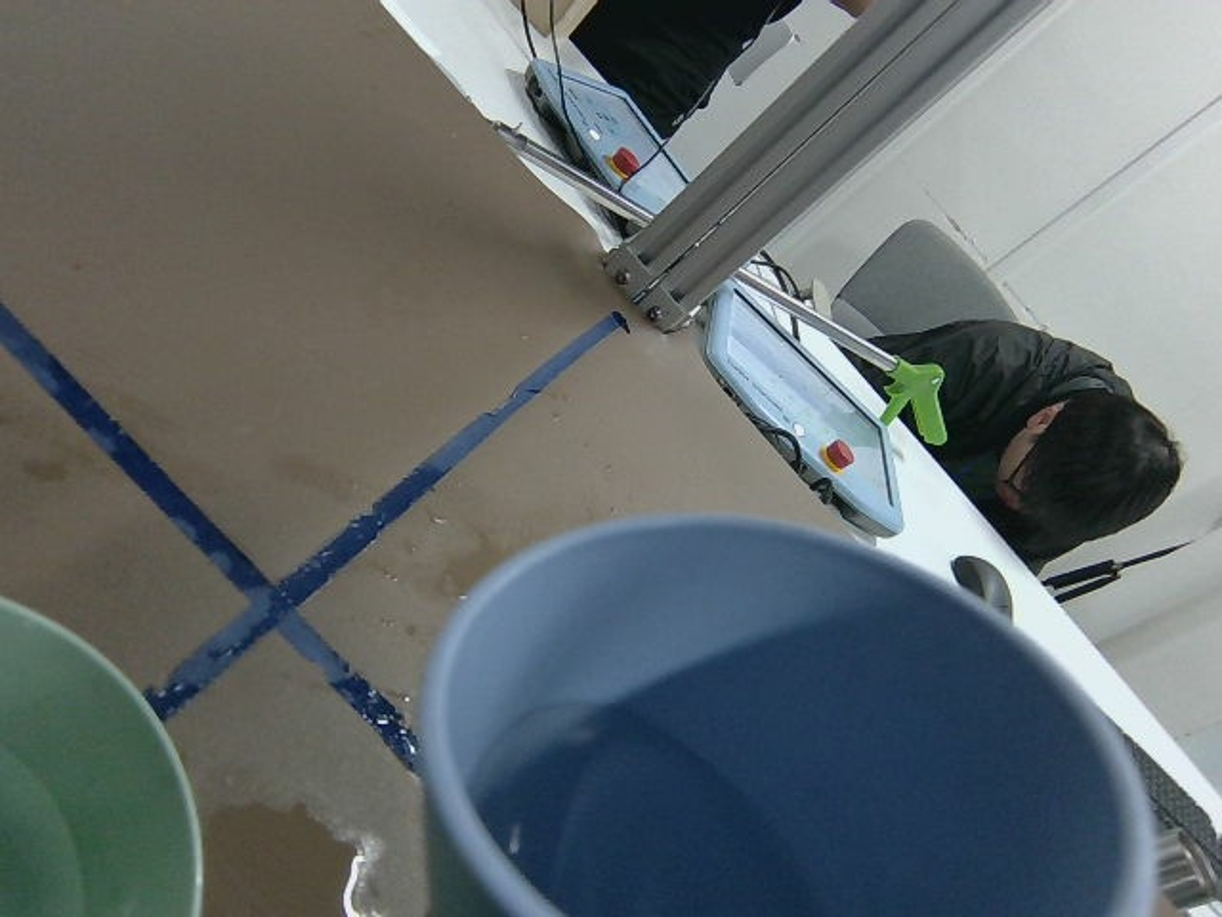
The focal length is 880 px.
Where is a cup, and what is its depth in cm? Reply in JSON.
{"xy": [690, 715], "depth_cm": 16.0}
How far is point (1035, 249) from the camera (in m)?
2.30
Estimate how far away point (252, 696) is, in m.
0.26
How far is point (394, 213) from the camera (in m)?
0.46
